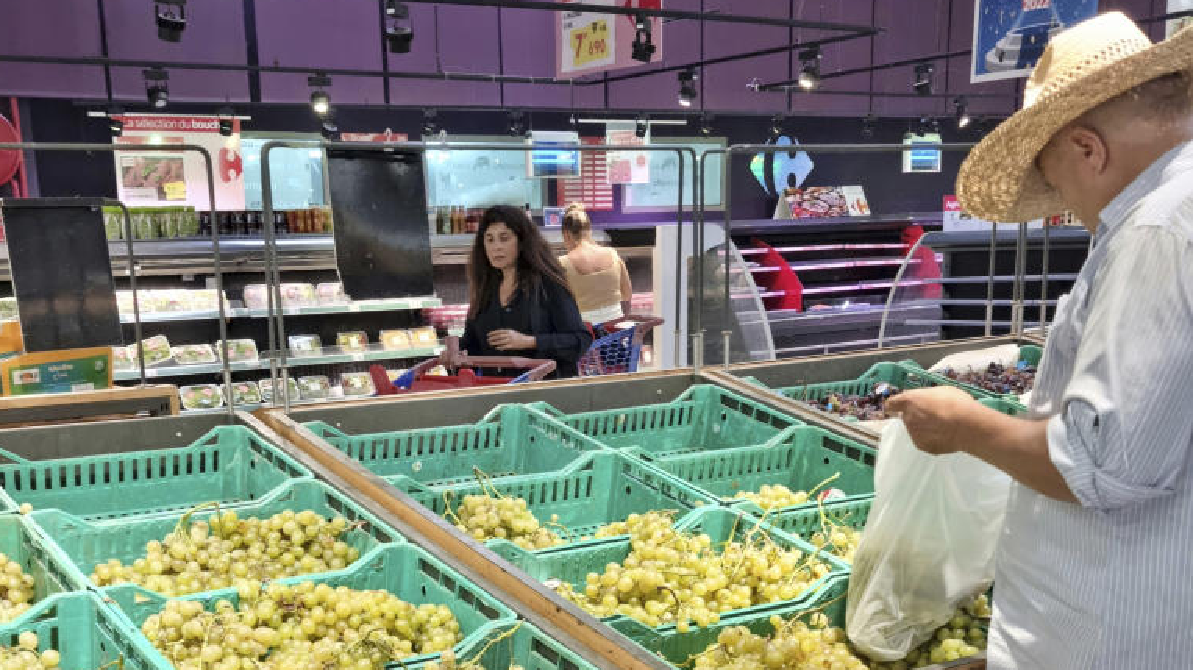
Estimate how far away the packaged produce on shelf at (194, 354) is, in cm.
735.2
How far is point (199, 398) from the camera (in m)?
7.473
